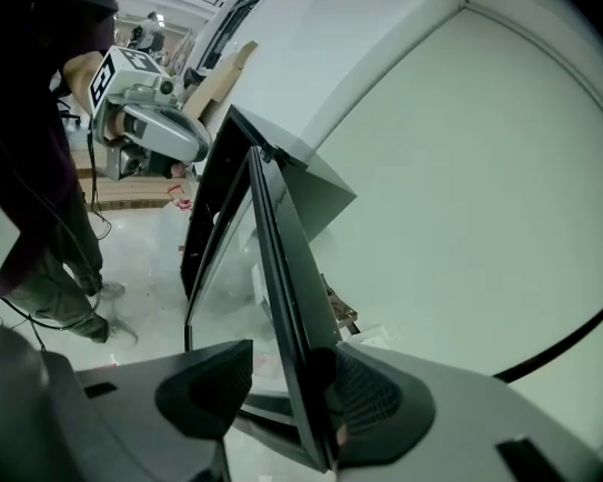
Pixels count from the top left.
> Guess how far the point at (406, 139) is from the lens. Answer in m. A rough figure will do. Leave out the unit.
0.72
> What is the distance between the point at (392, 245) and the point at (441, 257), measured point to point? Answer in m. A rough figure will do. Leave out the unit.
0.25
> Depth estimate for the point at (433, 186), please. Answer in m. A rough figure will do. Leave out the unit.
0.68
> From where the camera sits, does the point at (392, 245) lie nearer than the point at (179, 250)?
yes
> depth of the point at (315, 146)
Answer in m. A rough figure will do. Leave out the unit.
0.99
